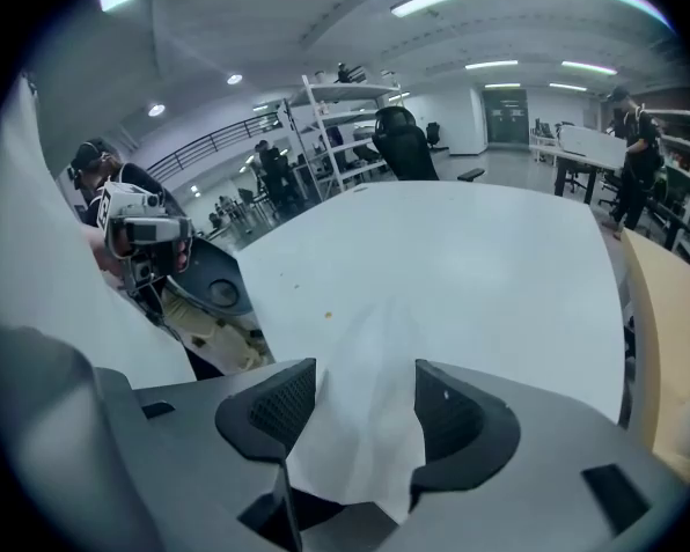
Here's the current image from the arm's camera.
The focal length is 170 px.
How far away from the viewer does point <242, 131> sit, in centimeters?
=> 521.5 centimeters
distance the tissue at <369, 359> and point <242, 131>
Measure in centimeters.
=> 865.4 centimeters
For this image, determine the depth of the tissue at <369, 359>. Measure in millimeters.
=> 150 millimeters
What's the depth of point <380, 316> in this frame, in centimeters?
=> 18.3 centimeters
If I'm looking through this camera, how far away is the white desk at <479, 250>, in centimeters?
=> 20.0 centimeters
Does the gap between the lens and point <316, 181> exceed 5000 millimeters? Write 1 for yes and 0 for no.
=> 0
